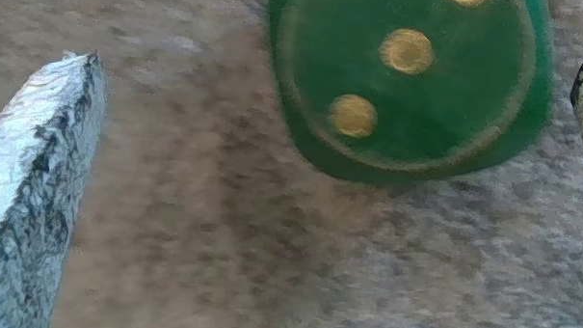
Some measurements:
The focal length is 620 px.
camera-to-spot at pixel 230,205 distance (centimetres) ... 19
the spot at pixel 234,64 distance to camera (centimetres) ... 18
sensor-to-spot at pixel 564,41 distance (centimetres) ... 16
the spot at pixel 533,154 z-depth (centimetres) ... 17
